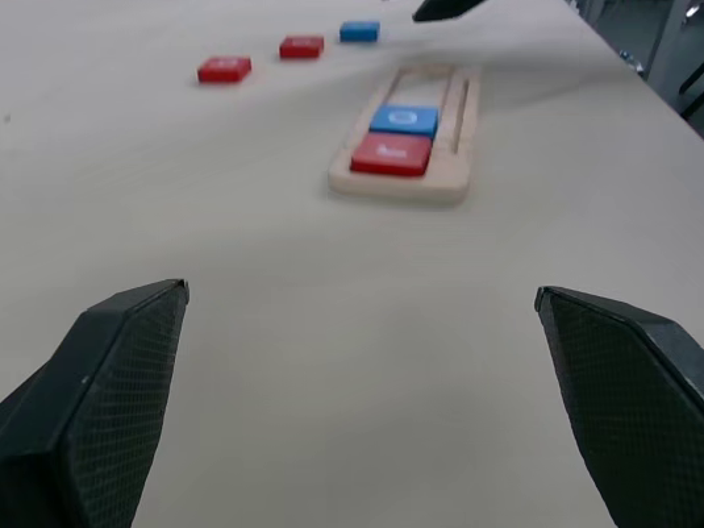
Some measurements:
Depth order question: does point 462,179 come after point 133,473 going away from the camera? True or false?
True.

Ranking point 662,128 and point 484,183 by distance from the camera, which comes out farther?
Point 662,128.

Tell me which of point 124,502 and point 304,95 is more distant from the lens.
Point 304,95.

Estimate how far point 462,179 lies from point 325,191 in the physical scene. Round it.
6cm.

